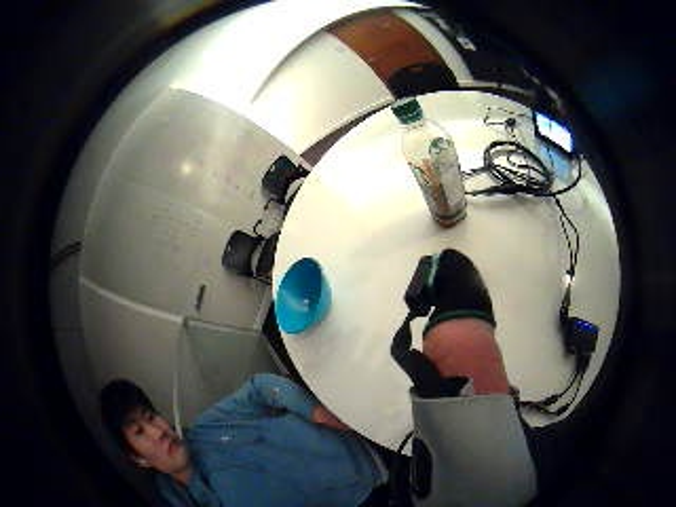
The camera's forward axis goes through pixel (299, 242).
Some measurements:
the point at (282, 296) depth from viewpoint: 39.1 cm
